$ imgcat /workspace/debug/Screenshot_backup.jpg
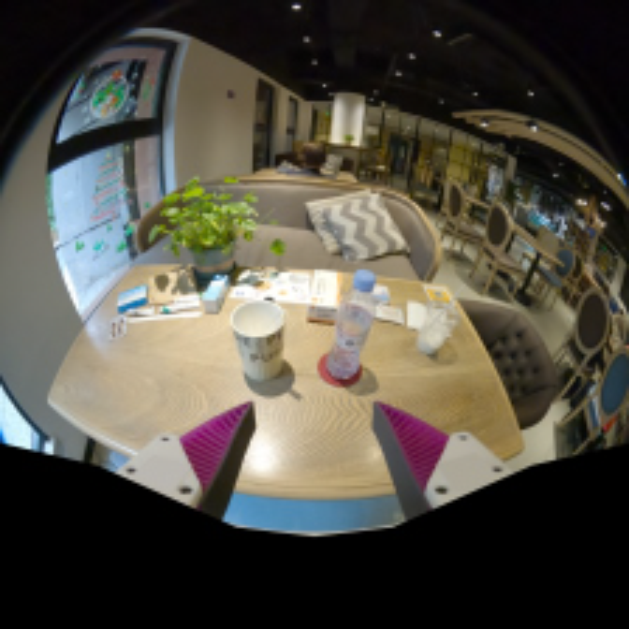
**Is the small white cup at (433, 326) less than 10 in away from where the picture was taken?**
No

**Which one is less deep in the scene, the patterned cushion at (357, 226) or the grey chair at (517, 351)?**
grey chair

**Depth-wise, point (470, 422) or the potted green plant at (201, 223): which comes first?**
point (470, 422)

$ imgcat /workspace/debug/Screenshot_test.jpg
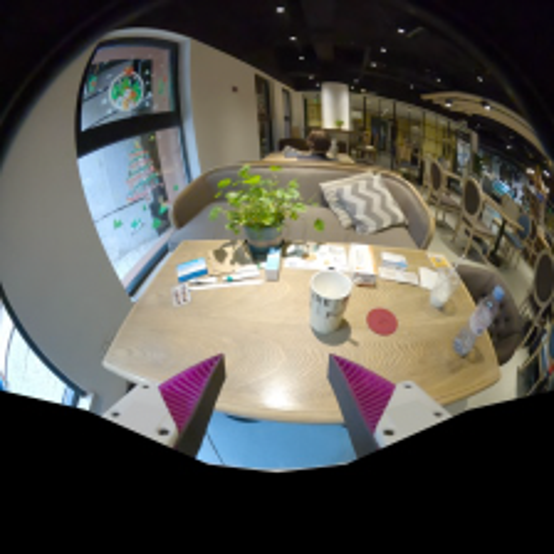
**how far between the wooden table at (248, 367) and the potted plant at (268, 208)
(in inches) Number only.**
17.6

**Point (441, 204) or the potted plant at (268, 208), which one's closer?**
potted plant at (268, 208)

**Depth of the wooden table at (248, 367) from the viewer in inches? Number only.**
17.4

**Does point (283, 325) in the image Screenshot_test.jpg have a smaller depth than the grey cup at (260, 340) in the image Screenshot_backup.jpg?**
No

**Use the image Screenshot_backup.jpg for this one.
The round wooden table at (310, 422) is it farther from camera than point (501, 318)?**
No

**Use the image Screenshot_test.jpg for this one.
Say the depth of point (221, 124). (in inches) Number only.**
74.2

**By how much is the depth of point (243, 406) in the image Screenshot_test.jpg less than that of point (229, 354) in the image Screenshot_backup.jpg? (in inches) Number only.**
4.5

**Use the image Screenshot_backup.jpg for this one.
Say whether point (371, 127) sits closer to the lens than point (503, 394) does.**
No

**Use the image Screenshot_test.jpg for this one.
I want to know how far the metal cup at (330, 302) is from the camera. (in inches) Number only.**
16.7

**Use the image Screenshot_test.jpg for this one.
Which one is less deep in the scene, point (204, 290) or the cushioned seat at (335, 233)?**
point (204, 290)

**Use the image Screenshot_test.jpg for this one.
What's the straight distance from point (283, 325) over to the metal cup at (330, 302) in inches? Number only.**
6.2

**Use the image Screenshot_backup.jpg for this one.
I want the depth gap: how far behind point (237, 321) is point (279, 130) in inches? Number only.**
124.8

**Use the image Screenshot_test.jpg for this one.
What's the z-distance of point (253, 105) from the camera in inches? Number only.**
102.0

